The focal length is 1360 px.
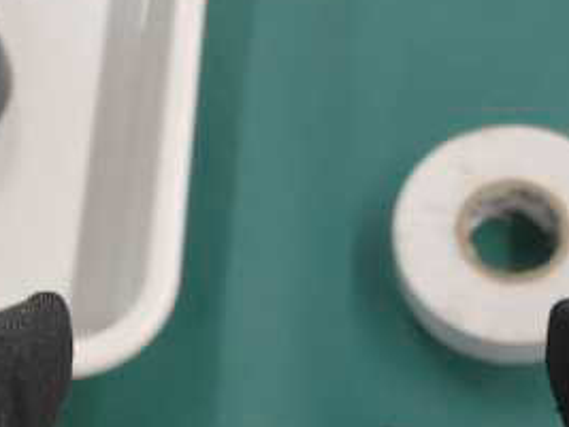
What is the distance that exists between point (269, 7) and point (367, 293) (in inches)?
4.67

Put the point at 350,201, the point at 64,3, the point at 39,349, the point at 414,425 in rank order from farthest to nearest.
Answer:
the point at 64,3, the point at 350,201, the point at 414,425, the point at 39,349

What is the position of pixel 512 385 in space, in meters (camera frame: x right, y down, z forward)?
(0.073, 0.055, 0.430)

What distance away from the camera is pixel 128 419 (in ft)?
1.415

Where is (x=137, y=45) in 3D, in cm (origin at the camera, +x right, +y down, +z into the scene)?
(-5.2, -6.0, 49.3)

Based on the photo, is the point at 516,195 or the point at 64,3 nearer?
the point at 516,195

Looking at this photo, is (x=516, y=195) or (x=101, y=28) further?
(x=101, y=28)

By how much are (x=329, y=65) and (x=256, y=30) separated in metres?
0.030

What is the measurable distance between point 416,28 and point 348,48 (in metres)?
0.026

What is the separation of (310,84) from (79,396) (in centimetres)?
13.7

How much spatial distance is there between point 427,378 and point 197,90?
13.3 cm

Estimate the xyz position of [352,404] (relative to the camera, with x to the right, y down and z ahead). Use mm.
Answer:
(22, 61, 430)

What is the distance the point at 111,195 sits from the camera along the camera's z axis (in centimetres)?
46.8

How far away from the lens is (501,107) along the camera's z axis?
47.6 cm

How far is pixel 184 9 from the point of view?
45.0 centimetres

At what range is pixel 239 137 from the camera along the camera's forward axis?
476mm

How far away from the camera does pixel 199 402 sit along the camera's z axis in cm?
43.3

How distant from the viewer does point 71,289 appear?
1.490 ft

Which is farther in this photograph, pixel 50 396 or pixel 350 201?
pixel 350 201

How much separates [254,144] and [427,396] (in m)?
0.109

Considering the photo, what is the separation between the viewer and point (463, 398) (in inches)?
16.90

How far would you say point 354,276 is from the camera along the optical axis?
450 mm

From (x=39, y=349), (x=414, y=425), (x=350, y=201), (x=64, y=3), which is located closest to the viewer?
(x=39, y=349)
